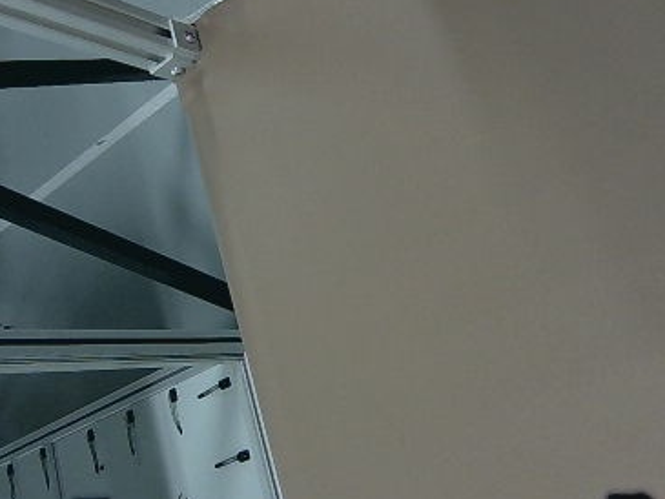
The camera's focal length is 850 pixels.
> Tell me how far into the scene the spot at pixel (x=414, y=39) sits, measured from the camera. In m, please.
0.541 meters
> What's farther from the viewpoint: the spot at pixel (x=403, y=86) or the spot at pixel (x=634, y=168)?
the spot at pixel (x=403, y=86)
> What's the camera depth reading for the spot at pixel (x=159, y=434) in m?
1.697 meters
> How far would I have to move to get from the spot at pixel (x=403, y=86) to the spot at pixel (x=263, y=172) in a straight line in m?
0.125 meters
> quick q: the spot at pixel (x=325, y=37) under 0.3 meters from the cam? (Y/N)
N
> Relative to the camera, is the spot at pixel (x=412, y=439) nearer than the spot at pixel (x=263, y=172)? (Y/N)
Y
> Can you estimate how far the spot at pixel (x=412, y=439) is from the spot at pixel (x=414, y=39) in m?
0.248 meters
